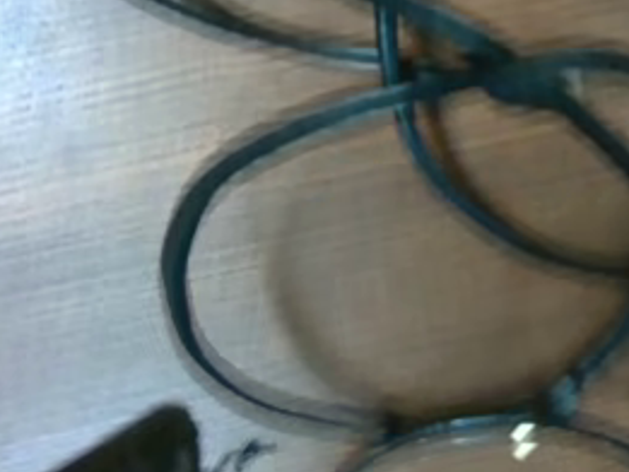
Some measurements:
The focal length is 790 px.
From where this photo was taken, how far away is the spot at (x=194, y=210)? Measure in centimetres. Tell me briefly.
About 23.1 cm.

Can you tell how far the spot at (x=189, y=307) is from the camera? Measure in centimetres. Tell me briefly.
It's roughly 24.0 cm from the lens.

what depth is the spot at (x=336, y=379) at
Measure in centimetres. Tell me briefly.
It's about 24.3 cm away.

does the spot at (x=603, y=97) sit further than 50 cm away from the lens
no

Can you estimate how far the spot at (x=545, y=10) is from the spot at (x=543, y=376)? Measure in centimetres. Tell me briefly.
Around 11.1 cm, point to point.

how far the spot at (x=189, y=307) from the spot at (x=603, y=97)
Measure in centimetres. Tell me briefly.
About 13.3 cm, straight-line.

